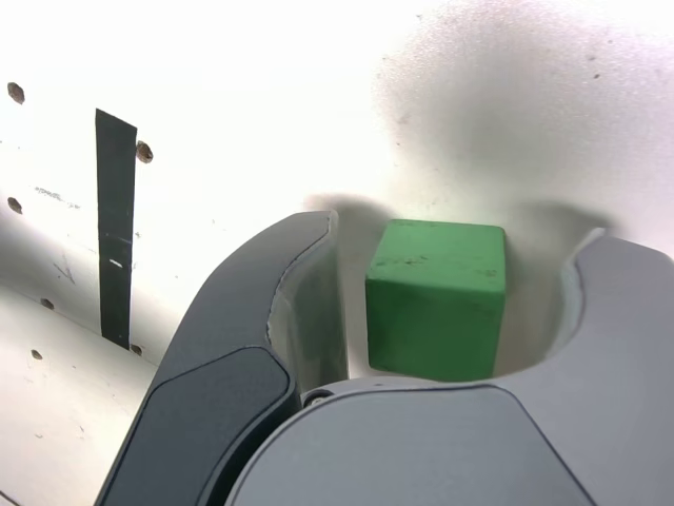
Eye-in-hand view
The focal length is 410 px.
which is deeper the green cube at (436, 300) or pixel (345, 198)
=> Pixel (345, 198)
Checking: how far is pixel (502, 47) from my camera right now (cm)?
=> 11.7 centimeters
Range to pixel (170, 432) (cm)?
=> 6.4 centimeters
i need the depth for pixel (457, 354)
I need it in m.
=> 0.126 meters
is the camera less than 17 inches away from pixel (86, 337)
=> Yes
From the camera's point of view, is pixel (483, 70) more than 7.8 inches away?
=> No
